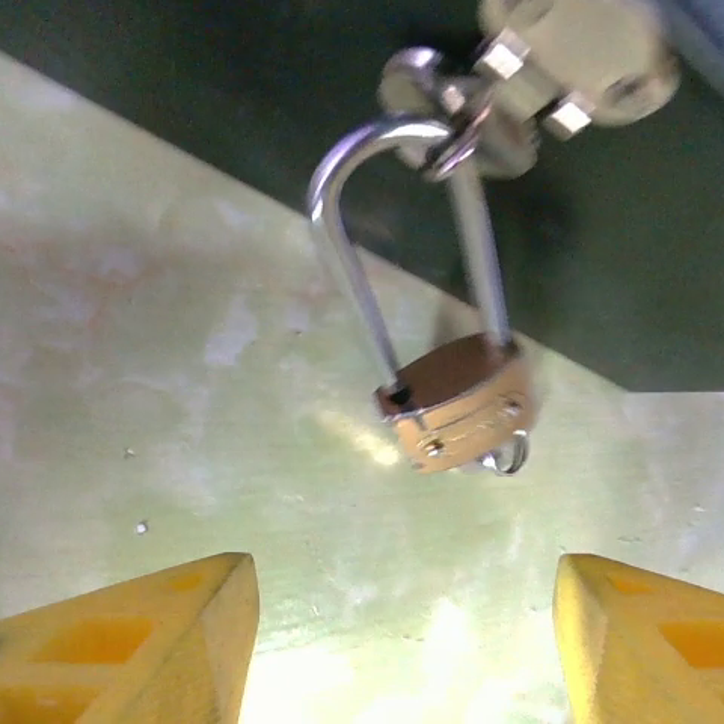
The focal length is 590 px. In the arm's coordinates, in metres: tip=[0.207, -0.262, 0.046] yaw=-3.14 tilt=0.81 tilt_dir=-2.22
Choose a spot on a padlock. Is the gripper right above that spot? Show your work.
Padlock: pixel (456, 408)
Spot straight below the gripper: (315, 516)
Gap right in the picture ≈ 0.013 m
Gap up in the picture ≈ 0.022 m
Picture right, in the arm's axes = (cos(yaw), sin(yaw)) = (cos(-3.14), sin(-3.14)) = (-1.000, -0.002)
Picture up, in the arm's axes = (-sin(yaw), cos(yaw)) = (0.002, -1.000)
Move = gap right × picture right + gap up × picture up = 0.013 × (-1.000, -0.002) + 0.022 × (0.002, -1.000) = (-0.013, -0.022) m
Target = tip + move = (0.207, -0.262) + (-0.013, -0.022) = (0.194, -0.284) m
Distance to move = √((-0.013)² + (-0.022)²) = 0.026 m
Lined up (within 0.02 m)? 0.026 ≥ 0.02, so no
